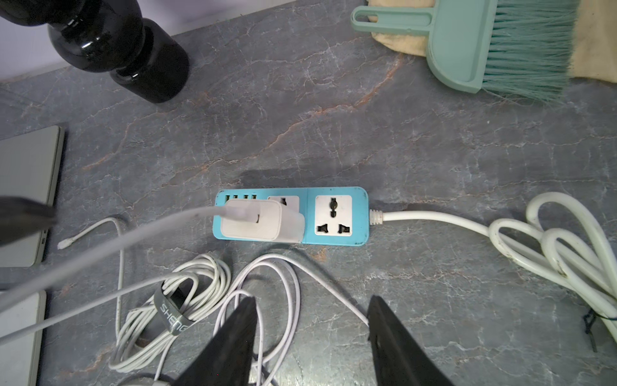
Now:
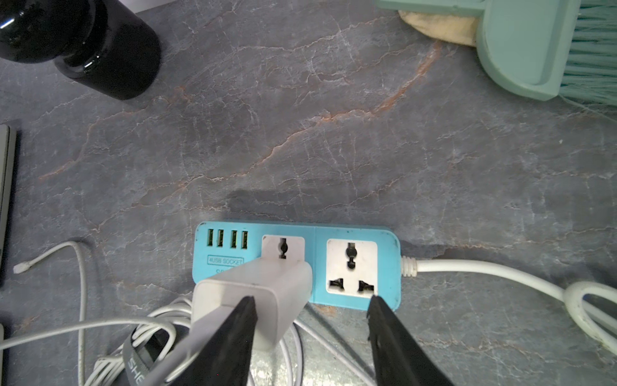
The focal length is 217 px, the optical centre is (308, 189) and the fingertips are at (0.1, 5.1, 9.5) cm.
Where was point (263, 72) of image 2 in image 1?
[270, 79]
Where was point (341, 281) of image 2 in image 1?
[326, 226]
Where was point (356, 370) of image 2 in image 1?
[343, 300]
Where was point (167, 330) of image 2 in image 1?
[192, 278]
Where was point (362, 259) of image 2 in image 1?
[341, 208]
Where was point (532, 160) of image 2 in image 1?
[468, 136]
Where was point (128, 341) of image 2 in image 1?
[159, 291]
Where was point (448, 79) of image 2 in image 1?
[408, 81]
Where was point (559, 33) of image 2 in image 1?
[480, 46]
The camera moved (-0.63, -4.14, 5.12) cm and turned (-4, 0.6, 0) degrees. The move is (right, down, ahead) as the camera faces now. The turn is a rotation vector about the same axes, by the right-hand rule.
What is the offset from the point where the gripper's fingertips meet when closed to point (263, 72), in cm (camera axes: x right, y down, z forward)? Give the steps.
In image 1: (270, 79)
Lens distortion: small, but non-square pixels can throw off triangulation
Depth ≈ 21.3 cm
Right of the camera ≈ -4.4 cm
Down from the camera ≈ -10.7 cm
Offset = (right, down, depth) − fingertips = (-4.4, -10.7, 21.3) − (0.1, 5.1, 9.5) = (-4.5, -15.8, 11.8) cm
Between the fingers? no
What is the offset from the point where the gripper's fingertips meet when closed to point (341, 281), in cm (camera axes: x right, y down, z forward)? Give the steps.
In image 1: (326, 226)
Lens distortion: small
Corrected for the turn = (326, 226) rotated by (4, -0.6, 0) degrees = (324, 211)
Parallax in y = 211 − 281 = -70 px
Pixels from centre = 211 − 189 = 22 px
Depth = (focal length × move down − pixels from centre × move ahead) ÷ parallax = (217 × (-4.14) − 22 × 5.12) ÷ (-70) = (-898.38 − 112.64) ÷ (-70) = -1011.02 ÷ (-70) = 14.4 cm
Right of the camera ≈ 2.2 cm
Down from the camera ≈ 5.7 cm
Offset = (right, down, depth) − fingertips = (2.2, 5.7, 14.4) − (0.1, 5.1, 9.5) = (2.1, 0.6, 4.9) cm
Between the fingers? no
